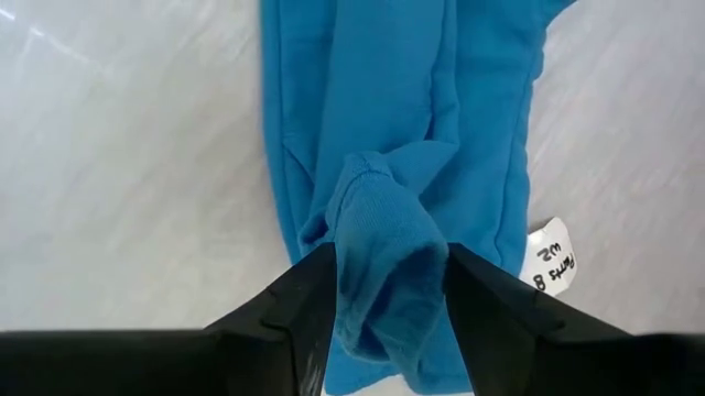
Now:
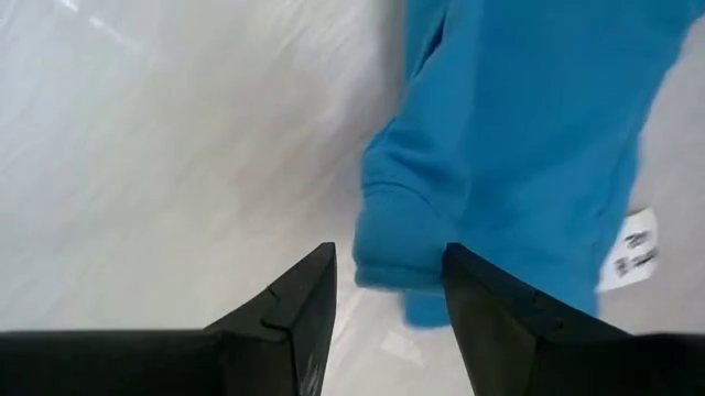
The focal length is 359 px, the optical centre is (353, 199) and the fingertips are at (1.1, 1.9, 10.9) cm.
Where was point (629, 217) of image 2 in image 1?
[537, 231]
